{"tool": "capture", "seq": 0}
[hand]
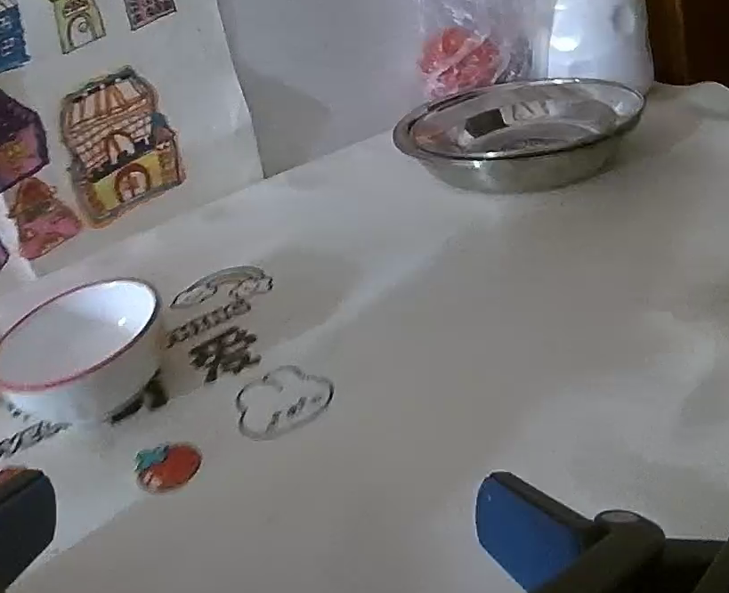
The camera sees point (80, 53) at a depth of 405 mm.
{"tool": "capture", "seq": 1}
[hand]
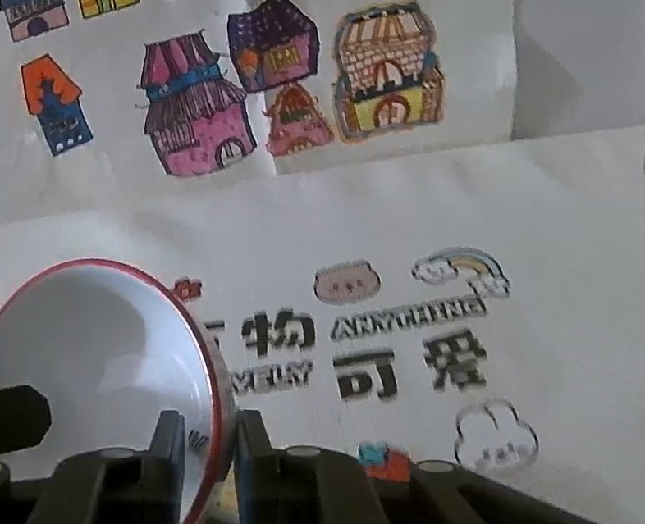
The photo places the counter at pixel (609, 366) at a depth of 293 mm.
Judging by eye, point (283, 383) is 312 mm from the camera.
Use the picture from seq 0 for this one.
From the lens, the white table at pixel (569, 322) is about 273 mm away.
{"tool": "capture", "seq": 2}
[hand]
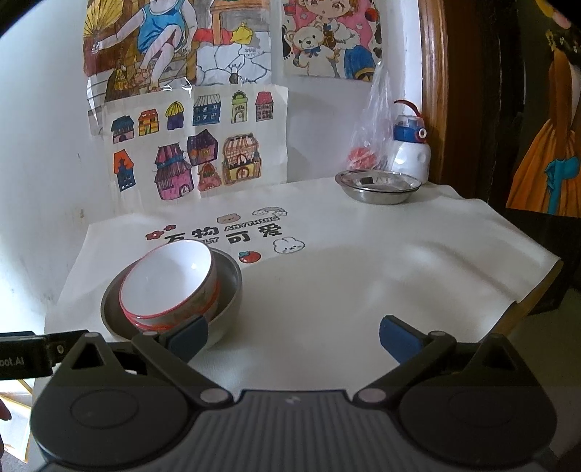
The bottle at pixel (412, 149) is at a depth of 511 mm.
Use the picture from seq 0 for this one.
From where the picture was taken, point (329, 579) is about 189 mm away.
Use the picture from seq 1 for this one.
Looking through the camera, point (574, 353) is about 303 mm away.
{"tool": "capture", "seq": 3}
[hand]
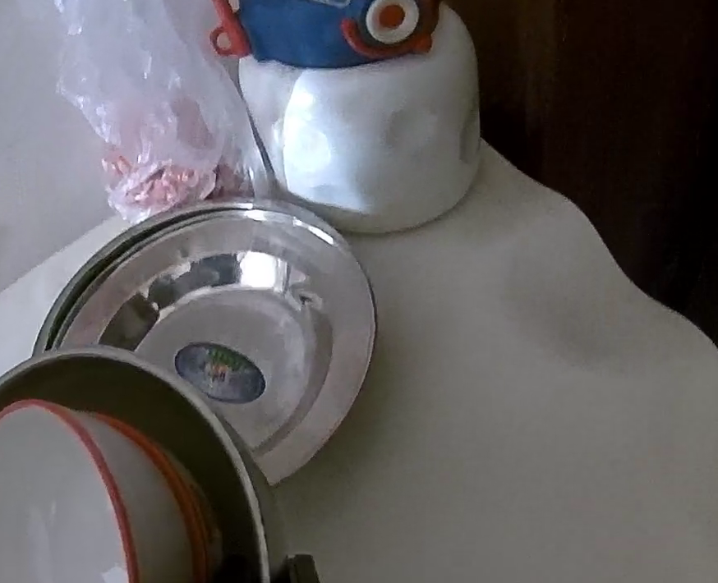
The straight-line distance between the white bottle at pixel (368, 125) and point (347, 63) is 29 mm.
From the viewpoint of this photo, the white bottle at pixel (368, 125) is 253 mm away.
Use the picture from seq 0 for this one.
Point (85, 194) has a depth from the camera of 436 mm.
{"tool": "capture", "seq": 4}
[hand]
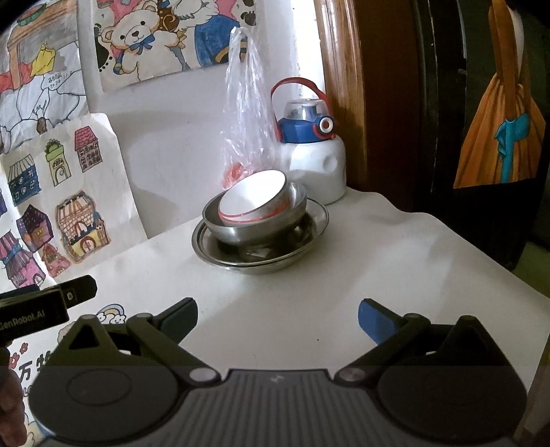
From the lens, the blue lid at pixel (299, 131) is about 324 mm away.
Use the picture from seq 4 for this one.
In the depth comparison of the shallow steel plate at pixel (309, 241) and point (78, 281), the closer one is point (78, 281).
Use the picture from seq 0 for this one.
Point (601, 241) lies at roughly 322 mm from the camera.
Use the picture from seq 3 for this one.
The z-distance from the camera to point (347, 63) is 237 mm.
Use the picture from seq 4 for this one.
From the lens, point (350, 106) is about 361 mm away.
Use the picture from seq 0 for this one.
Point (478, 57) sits 482 mm from the camera.
